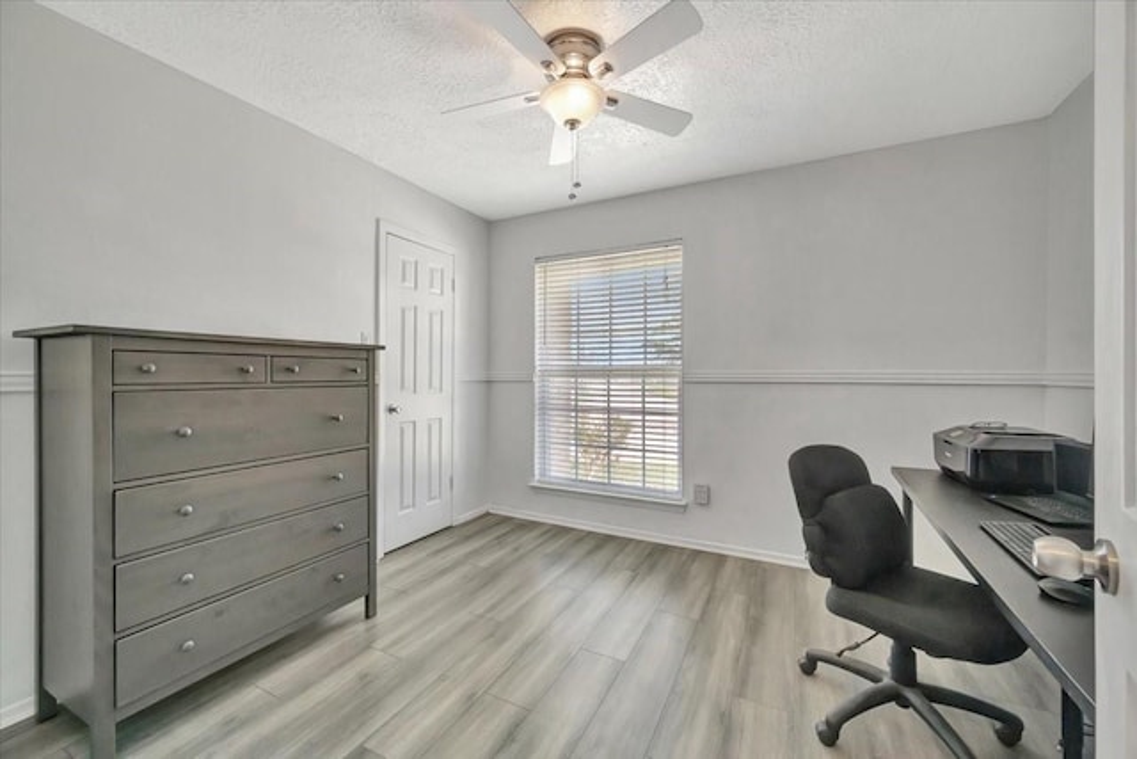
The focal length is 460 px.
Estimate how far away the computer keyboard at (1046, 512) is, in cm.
141.6
